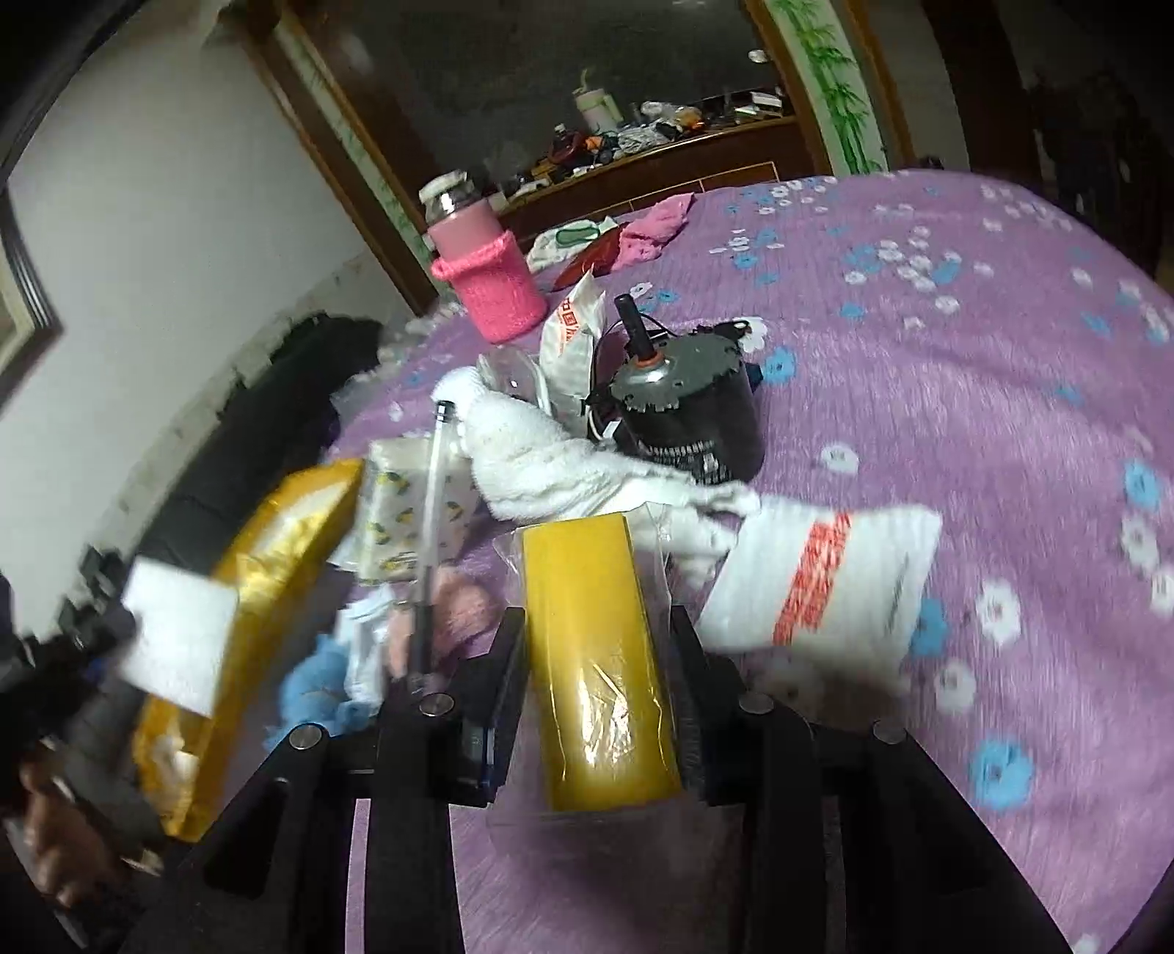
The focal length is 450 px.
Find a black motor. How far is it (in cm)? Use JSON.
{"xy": [690, 412], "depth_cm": 16.2}
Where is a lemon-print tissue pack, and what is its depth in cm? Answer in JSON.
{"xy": [404, 514], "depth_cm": 18.5}
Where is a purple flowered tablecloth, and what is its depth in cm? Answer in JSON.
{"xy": [954, 368], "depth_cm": 17.1}
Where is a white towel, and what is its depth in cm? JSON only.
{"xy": [558, 470], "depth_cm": 15.9}
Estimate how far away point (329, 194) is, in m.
1.238
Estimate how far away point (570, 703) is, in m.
0.099
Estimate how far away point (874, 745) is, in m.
0.061
